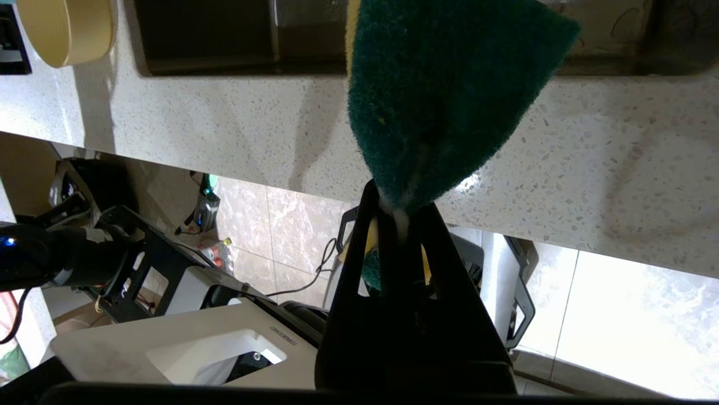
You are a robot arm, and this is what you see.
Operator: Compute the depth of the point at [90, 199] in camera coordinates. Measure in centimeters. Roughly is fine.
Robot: 204cm
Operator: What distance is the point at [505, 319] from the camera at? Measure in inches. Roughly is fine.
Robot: 37in
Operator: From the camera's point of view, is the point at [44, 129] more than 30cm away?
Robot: yep
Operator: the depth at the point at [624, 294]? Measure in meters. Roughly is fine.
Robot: 1.00m
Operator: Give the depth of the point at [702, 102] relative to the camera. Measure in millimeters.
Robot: 172mm
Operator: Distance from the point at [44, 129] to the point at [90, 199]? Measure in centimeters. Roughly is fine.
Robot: 176cm
